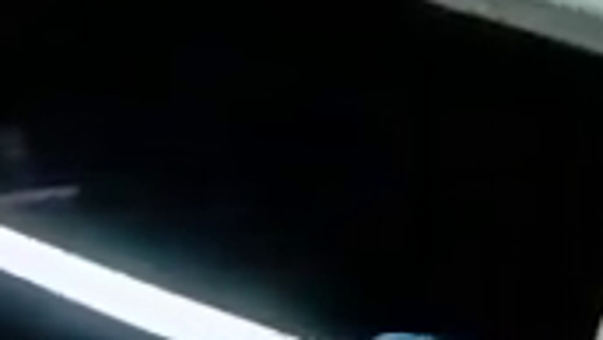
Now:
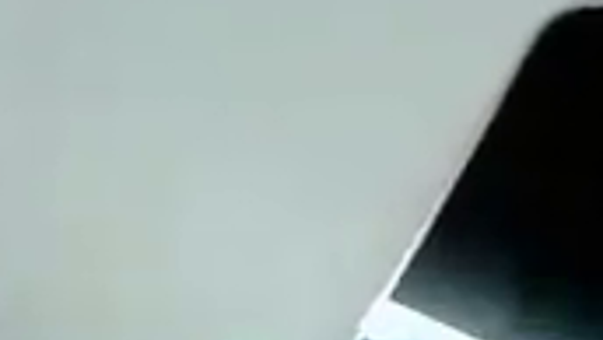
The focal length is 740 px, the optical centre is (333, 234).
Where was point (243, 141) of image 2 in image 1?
out of view
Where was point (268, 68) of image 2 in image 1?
out of view
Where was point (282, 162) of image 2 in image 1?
out of view
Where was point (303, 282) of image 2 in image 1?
out of view
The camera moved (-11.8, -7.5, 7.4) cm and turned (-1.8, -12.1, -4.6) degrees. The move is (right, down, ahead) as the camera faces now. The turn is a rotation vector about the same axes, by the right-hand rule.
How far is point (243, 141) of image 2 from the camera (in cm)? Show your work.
In image 1: out of view, so can't triangulate
Depth ~ 18.4 cm
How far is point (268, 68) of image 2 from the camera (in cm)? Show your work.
In image 1: out of view, so can't triangulate
Depth ~ 19.2 cm
